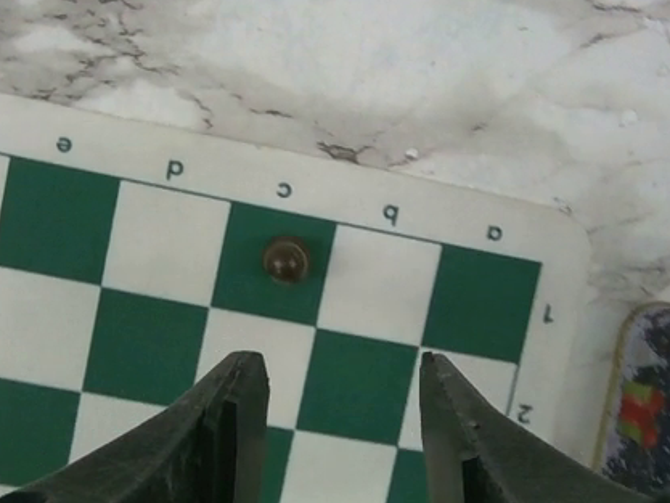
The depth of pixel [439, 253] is 245 millimeters.
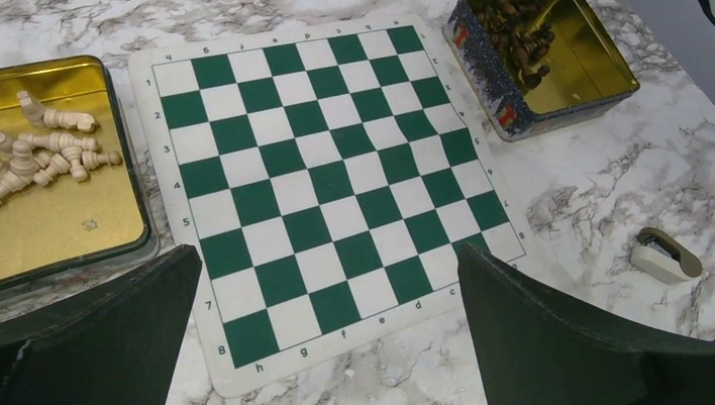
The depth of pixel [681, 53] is 645 millimeters.
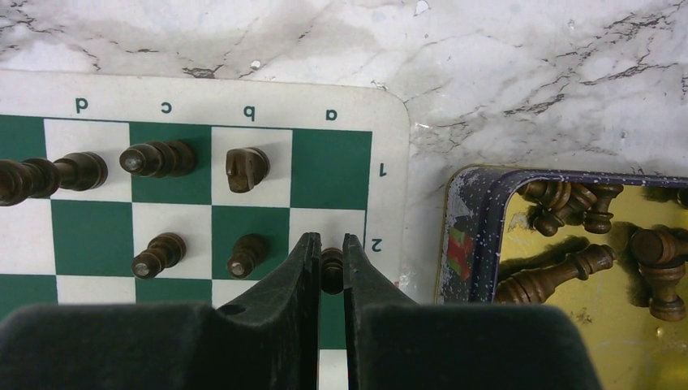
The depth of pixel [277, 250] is 173 millimeters.
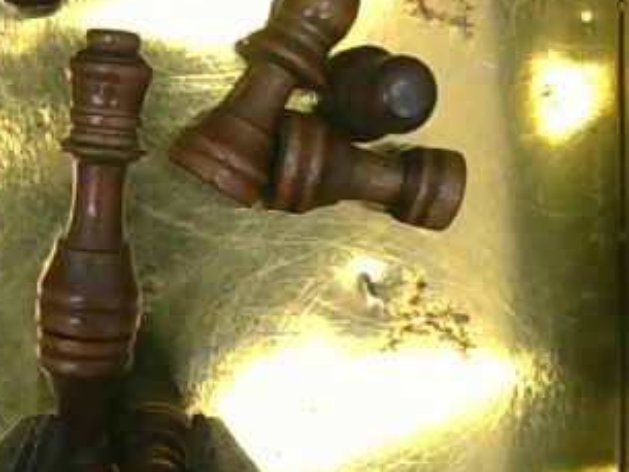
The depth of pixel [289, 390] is 169 millimeters.
